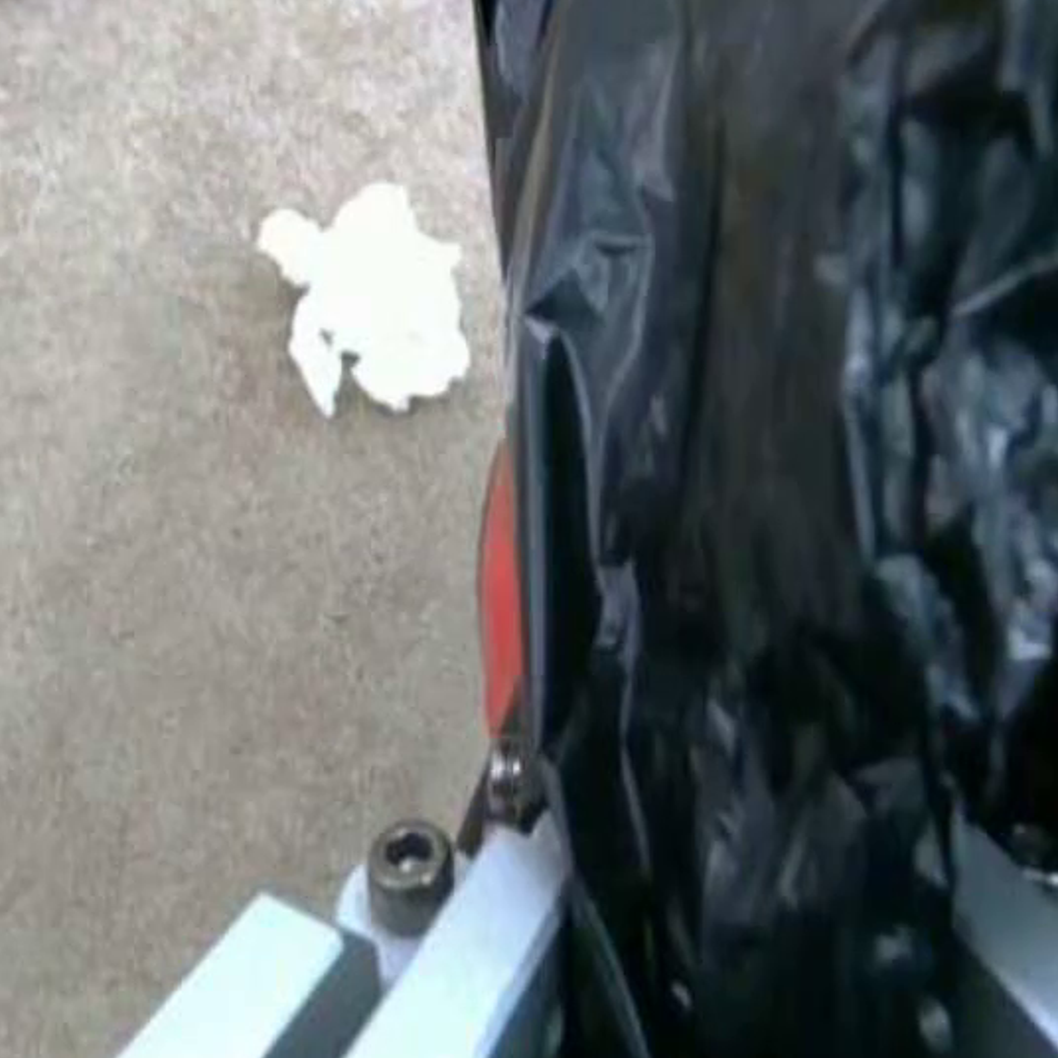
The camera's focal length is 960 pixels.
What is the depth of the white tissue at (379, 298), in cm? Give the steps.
Physical span ≈ 7.2 cm
Edge pixels: (291, 325), (453, 276)
Span in pixels = √((453 − 291)² + (325 − 276)²) = 169 px
Distance = focal length × physical span / span in pixels = 960 × 7.2 / 169 = 40.9 cm
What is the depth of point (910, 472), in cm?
9.7
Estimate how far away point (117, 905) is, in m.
0.32
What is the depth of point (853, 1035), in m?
0.10
